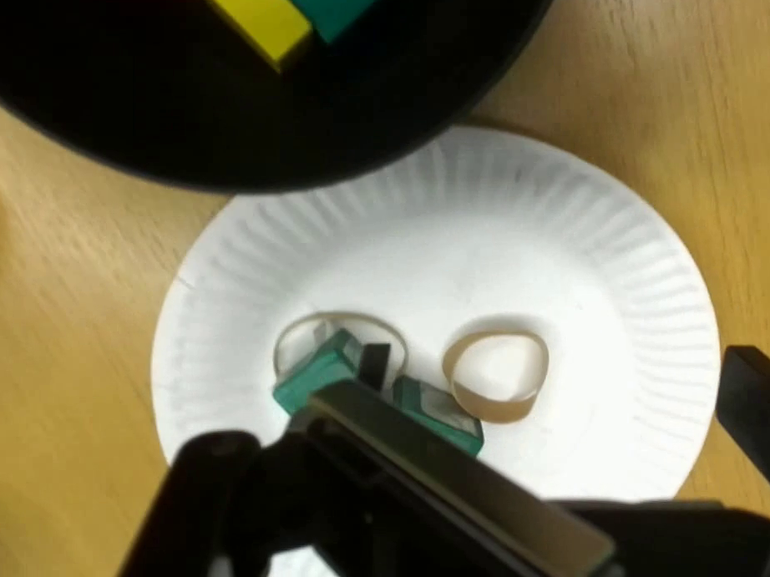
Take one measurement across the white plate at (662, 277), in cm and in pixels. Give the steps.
True span ≈ 21.9 cm
Edges: (172, 282), (717, 331)
Span in pixels = √((717 − 172)² + (331 − 282)²) = 547 px
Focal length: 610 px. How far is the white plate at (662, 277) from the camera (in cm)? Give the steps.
Distance from the camera = focal length × true span / span in pixels = 610 × 21.9 / 547 = 24.4 cm
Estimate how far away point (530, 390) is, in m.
0.26
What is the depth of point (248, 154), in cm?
18.8
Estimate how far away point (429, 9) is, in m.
0.21
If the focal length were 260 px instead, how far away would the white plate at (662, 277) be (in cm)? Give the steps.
Distance from the camera = focal length × true span / span in pixels = 260 × 21.9 / 547 = 10.4 cm
